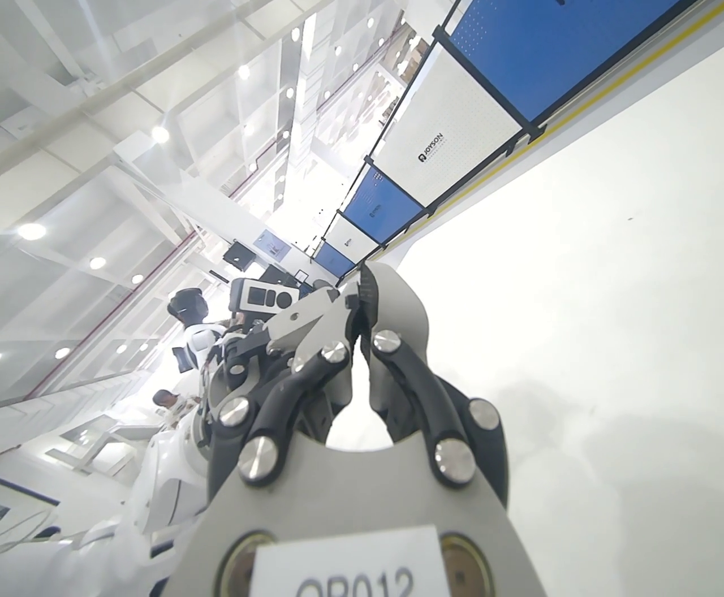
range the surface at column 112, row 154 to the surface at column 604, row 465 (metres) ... 5.232
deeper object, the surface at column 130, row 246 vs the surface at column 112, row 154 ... surface at column 130, row 246
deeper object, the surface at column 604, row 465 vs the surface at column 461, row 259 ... surface at column 461, row 259
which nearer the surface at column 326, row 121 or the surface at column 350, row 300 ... surface at column 350, row 300
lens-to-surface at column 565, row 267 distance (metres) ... 0.263
